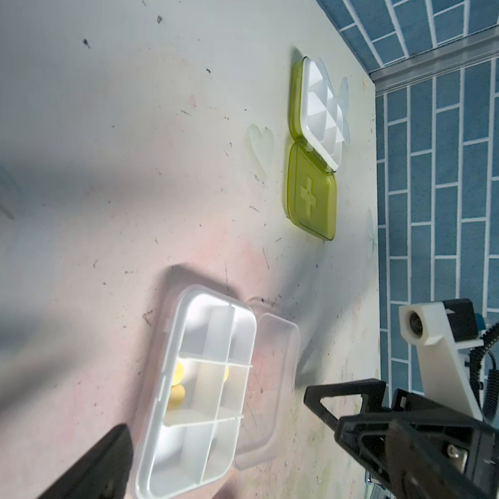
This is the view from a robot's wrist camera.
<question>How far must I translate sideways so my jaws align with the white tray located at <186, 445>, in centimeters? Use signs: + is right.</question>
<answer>-4.0</answer>
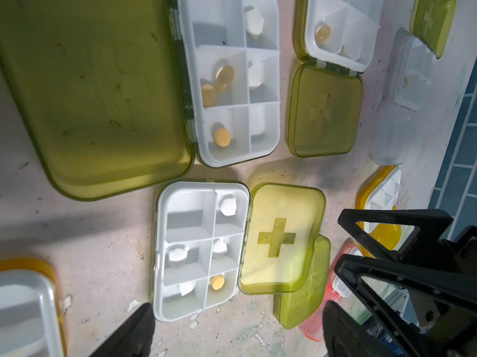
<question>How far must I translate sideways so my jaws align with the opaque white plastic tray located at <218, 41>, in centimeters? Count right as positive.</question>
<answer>-1.2</answer>
